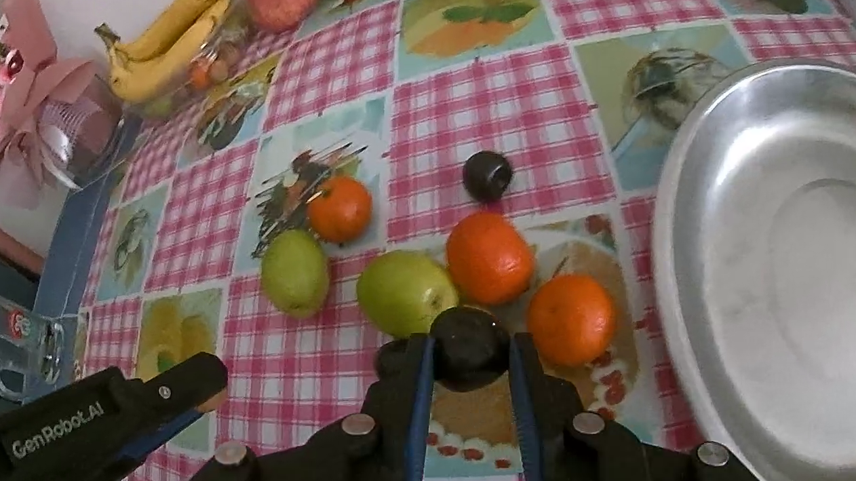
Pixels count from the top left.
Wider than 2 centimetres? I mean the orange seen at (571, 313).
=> yes
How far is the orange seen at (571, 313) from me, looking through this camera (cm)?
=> ~15.0 centimetres
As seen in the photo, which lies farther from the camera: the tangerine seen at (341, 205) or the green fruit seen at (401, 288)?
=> the tangerine
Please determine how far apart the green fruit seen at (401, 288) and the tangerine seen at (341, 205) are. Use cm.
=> ~6.9 centimetres
